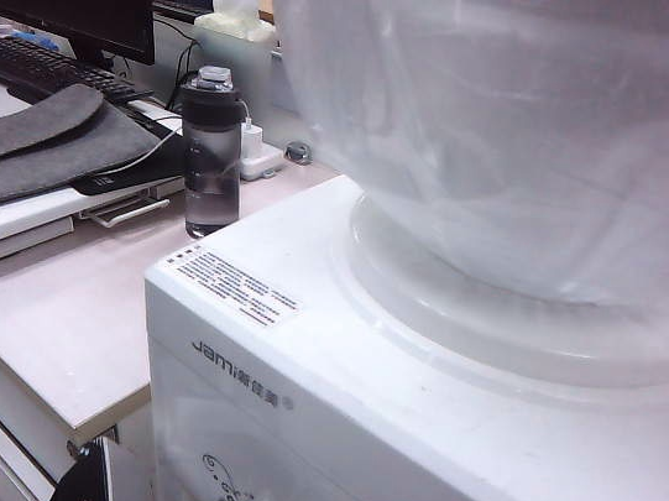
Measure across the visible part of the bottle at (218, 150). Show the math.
True span ~ 6.5 cm
Endpoints: (185, 152), (240, 150)
Span in pixels = sqrt((240 - 185)**2 + (152 - 150)**2) = 55 px
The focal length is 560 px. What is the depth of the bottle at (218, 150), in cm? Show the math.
Distance = focal length * true span / span in pixels = 560 * 6.5 / 55 = 66.2 cm
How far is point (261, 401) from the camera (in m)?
0.27
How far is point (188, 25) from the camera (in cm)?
102.9
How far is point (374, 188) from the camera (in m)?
0.24
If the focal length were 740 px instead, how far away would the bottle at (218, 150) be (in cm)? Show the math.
Distance = focal length * true span / span in pixels = 740 * 6.5 / 55 = 87.5 cm
